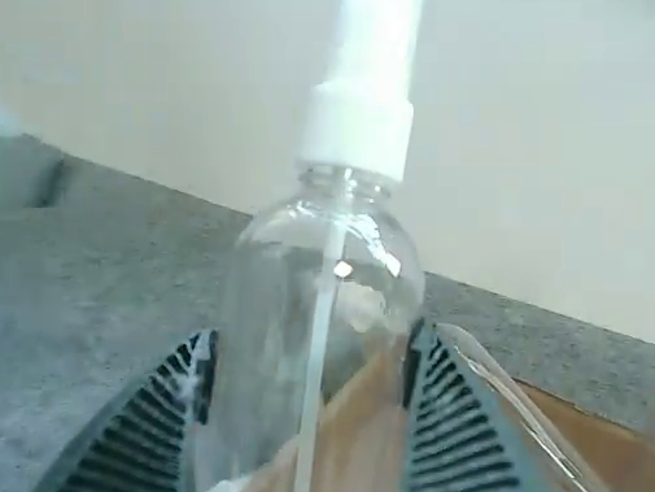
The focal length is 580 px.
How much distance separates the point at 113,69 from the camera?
19.68 inches

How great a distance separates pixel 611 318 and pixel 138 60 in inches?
16.11

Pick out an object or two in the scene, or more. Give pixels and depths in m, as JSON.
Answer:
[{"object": "upright bottle", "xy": [333, 294], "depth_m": 0.130}]

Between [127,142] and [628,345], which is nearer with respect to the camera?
[628,345]

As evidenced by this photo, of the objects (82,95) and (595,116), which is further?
(82,95)

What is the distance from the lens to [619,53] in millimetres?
329

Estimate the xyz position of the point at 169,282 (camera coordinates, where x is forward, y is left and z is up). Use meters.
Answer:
(0.376, 0.101, -0.023)

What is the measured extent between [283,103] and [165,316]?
18.4cm

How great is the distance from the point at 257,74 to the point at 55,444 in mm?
288

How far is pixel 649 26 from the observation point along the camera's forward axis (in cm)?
31.8

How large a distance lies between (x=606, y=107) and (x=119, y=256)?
32.1cm

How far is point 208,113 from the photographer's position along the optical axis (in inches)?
18.48

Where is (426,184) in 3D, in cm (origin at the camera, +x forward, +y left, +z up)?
(40.8, -6.9, 4.3)

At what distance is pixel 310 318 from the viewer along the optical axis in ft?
0.425

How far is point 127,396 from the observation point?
107 mm

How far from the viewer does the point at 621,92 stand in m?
0.335

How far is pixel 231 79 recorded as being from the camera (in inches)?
17.67
